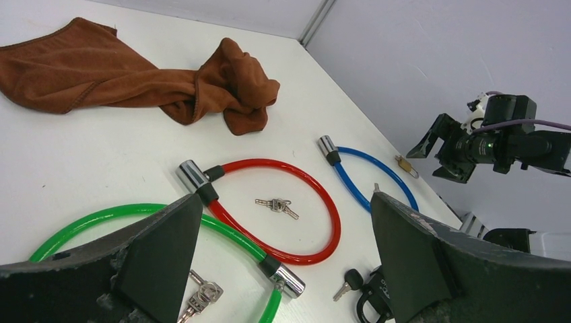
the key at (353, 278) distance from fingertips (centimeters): 29.9
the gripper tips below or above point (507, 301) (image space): above
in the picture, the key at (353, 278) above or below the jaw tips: below
